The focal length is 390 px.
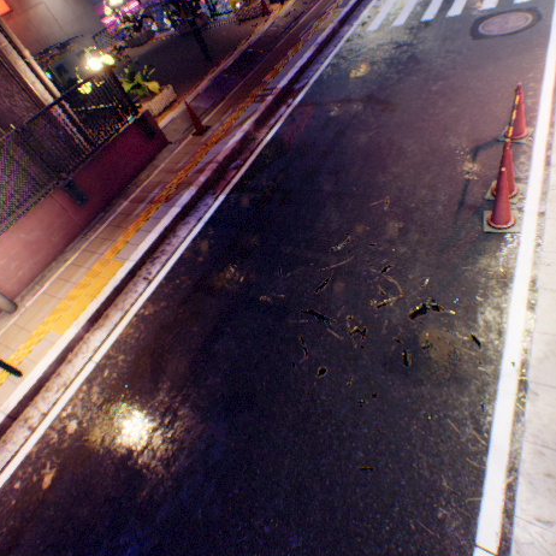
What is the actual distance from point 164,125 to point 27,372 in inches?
262

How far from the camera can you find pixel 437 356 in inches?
163

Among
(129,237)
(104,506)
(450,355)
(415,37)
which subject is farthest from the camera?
(415,37)

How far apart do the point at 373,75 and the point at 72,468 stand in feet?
30.2

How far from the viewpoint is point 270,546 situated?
367 cm

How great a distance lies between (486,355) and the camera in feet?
13.0

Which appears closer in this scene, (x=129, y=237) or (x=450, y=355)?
(x=450, y=355)

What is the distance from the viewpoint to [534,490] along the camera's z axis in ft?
10.6

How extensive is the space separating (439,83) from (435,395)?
6.40 meters

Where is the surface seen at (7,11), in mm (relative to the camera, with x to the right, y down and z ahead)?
(-15407, -15238, 20728)

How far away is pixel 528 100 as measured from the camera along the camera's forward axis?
6129mm

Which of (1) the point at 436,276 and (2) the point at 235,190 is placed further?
(2) the point at 235,190

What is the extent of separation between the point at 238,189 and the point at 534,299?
17.2 feet

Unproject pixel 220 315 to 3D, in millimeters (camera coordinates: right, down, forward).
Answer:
(-809, 505, 5568)

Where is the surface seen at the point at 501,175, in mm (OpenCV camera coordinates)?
(2577, -1201, 4293)

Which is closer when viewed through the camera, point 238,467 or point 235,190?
point 238,467

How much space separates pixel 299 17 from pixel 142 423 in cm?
1356

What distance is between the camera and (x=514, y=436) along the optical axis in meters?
3.49

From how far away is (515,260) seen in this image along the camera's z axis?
447 cm

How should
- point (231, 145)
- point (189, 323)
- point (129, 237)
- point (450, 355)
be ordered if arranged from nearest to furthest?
point (450, 355), point (189, 323), point (129, 237), point (231, 145)

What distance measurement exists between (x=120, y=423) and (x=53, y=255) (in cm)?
422

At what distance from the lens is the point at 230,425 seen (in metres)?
4.50

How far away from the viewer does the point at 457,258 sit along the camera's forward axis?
15.6 ft
